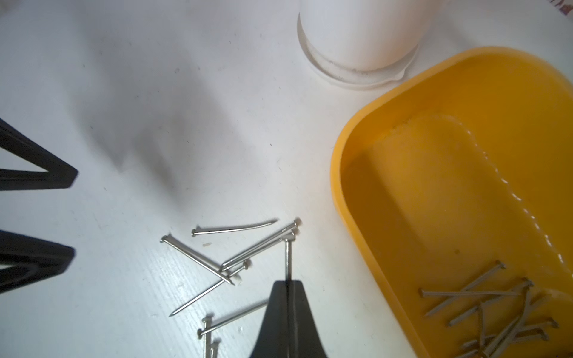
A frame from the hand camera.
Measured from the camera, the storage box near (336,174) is twelve centimetres away.
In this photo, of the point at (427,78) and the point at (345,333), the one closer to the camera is the point at (427,78).
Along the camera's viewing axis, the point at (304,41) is twenty centimetres out.
